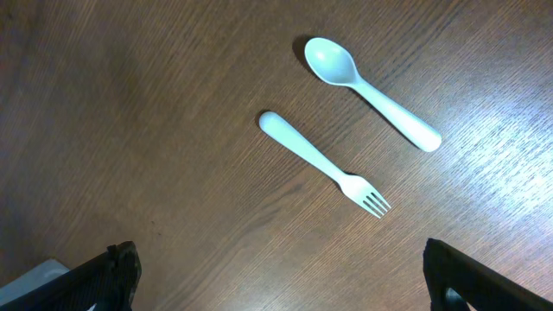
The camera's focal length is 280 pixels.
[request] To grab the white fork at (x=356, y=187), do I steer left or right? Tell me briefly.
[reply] Hmm, right.
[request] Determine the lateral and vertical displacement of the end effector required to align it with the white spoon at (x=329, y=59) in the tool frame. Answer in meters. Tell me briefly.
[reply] 0.050 metres to the right and 0.044 metres up, roughly.
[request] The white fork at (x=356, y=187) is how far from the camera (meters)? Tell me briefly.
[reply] Close to 0.292 metres.
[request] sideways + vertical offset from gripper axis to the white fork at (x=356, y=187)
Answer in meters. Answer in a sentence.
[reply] The sideways and vertical offset from the gripper's axis to the white fork at (x=356, y=187) is 0.085 metres to the right and 0.081 metres down.
